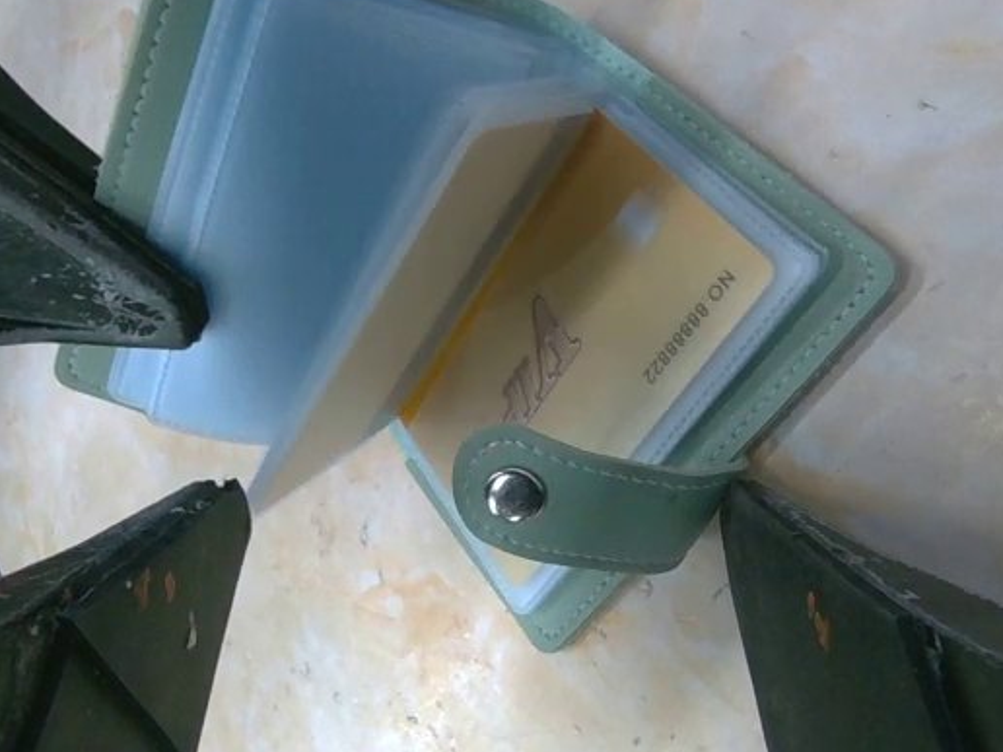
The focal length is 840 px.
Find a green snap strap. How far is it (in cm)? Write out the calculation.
Position in the image: (568, 506)
Endpoints: (453, 482), (709, 521)
Apparent size = sqrt((709 - 453)**2 + (521 - 482)**2) = 259 px
Real size ~ 4.5 cm
Distance from the camera = focal length * real size / apparent size = 840 * 4.5 / 259 = 14.6 cm
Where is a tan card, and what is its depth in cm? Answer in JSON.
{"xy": [626, 282], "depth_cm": 16.1}
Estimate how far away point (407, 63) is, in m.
0.13
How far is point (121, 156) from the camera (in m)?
0.13
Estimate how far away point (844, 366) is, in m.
0.14
